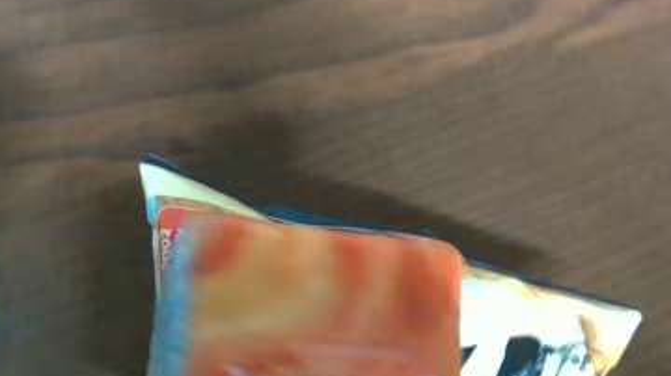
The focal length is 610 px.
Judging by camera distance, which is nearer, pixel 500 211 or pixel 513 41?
pixel 500 211

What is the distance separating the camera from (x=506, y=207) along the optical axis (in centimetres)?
20.9

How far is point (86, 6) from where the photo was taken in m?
0.20

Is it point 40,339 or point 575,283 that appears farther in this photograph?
point 575,283

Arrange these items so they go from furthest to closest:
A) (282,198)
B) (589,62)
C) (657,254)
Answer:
1. (589,62)
2. (657,254)
3. (282,198)

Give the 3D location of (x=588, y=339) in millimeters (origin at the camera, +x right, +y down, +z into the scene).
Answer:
(62, 38, 152)

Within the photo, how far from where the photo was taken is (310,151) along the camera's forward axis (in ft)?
0.66

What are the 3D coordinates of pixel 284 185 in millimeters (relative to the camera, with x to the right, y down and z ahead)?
(-17, -1, 195)

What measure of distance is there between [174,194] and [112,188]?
0.05 meters

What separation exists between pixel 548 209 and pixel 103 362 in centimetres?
15.2

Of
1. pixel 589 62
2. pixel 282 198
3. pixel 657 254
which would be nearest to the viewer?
pixel 282 198

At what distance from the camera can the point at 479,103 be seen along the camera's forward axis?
22.0cm

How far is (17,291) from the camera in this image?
16.7cm

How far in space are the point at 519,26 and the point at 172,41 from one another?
0.418 ft

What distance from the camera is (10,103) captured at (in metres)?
0.18

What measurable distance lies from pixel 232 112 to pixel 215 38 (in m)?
0.03

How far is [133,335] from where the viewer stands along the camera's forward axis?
0.558ft

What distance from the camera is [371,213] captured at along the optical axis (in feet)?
0.65

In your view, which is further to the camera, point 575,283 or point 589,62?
point 589,62

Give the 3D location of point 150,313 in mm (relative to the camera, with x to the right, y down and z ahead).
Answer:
(-55, 37, 173)

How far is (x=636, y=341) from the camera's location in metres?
0.20

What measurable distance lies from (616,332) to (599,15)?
0.452ft

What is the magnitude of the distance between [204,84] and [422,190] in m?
0.08
